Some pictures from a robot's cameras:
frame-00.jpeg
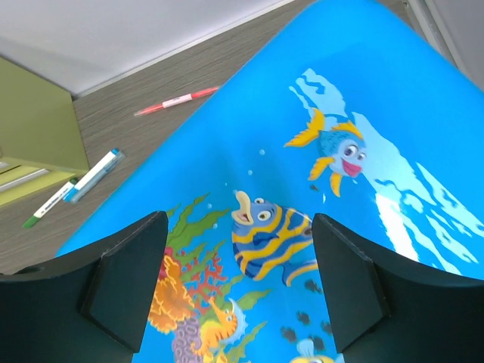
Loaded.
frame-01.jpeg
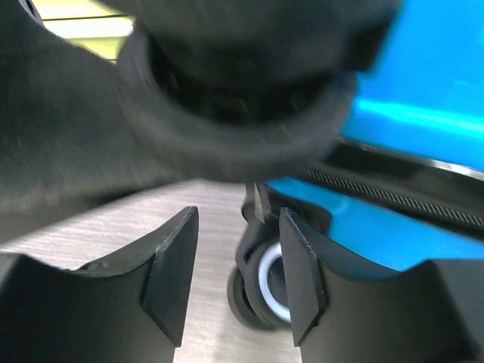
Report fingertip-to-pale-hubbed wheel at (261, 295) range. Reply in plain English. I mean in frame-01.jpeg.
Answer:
0.058 m away.
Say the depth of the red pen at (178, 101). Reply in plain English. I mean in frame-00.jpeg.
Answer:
Approximately 0.464 m.
